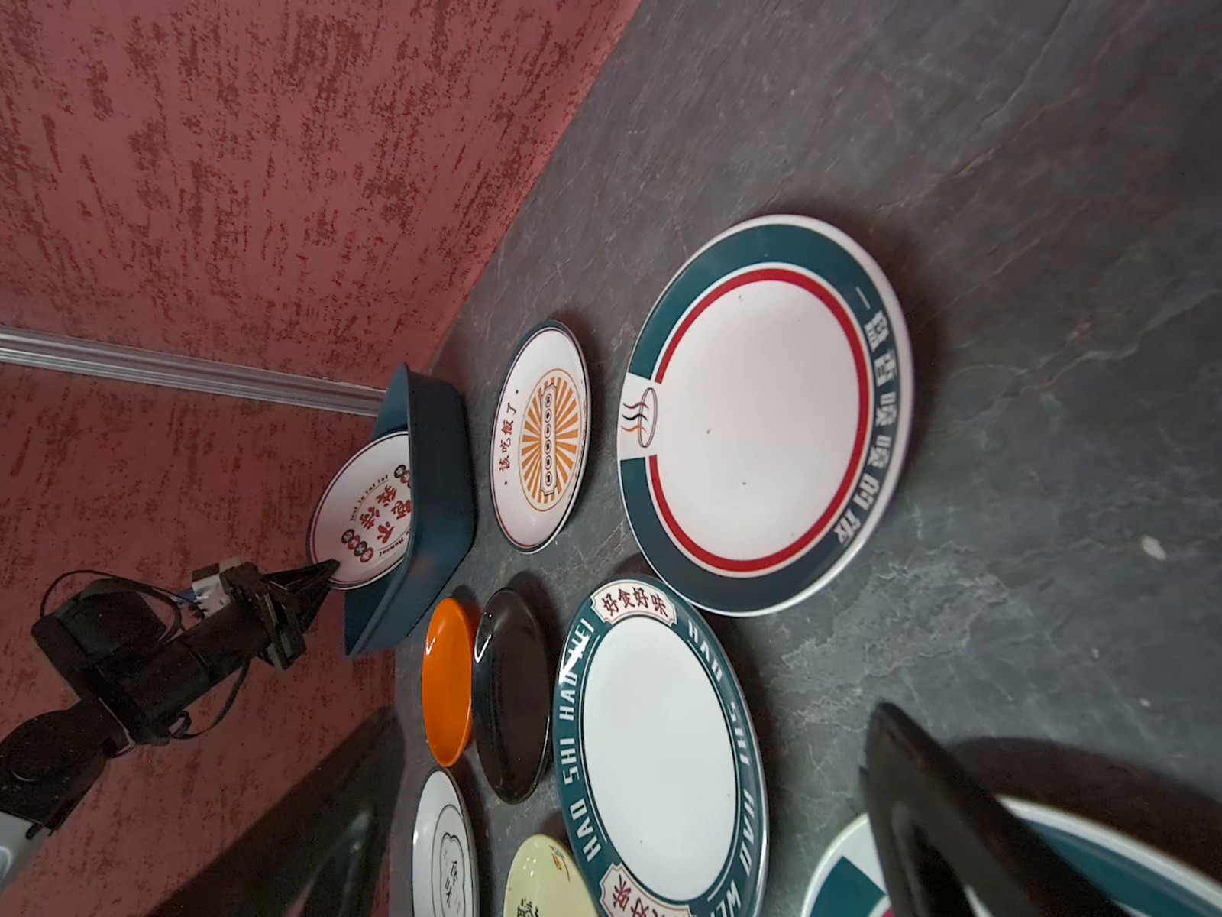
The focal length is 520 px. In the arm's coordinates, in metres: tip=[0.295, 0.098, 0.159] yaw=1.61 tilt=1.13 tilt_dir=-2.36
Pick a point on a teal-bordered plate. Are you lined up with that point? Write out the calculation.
Teal-bordered plate: pixel (765, 393)
Spot straight below the gripper: (971, 669)
Offset right in the image ≈ -0.072 m
Offset up in the image ≈ 0.115 m
Image right, in the arm's axes = (cos(yaw), sin(yaw)) = (cos(1.61), sin(1.61)) = (-0.039, 0.999)
Image up, in the arm's axes = (-sin(yaw), cos(yaw)) = (-0.999, -0.039)
Move = offset right * image right + offset up * image up = -0.072 * (-0.039, 0.999) + 0.115 * (-0.999, -0.039) = (-0.112, -0.076) m
New position = tip + move = (0.295, 0.098) + (-0.112, -0.076) = (0.183, 0.022) m
Distance to move = sqrt((-0.112)^2 + (-0.076)^2) = 0.135 m
Lined up (within 0.02 m)? 0.135 >= 0.02, so no
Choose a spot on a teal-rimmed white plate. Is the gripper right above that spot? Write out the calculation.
Teal-rimmed white plate: pixel (1147, 880)
Spot straight below the gripper: (971, 669)
Offset right in the image ≈ 0.038 m
Offset up in the image ≈ -0.041 m
Image right, in the arm's axes = (cos(yaw), sin(yaw)) = (cos(1.61), sin(1.61)) = (-0.039, 0.999)
Image up, in the arm's axes = (-sin(yaw), cos(yaw)) = (-0.999, -0.039)
Move = offset right * image right + offset up * image up = 0.038 * (-0.039, 0.999) + (-0.041) * (-0.999, -0.039) = (0.039, 0.040) m
New position = tip + move = (0.295, 0.098) + (0.039, 0.040) = (0.334, 0.138) m
Distance to move = sqrt(0.039^2 + 0.040^2) = 0.056 m
Lined up (within 0.02 m)? 0.056 >= 0.02, so no
